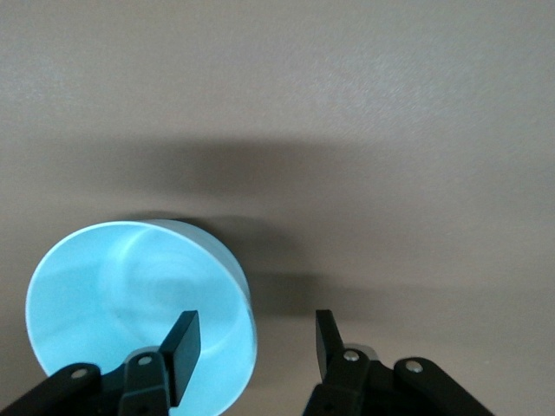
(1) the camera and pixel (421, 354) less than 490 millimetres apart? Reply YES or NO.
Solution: YES
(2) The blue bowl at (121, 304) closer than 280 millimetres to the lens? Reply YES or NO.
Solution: YES
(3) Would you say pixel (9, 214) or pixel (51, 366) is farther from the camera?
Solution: pixel (9, 214)
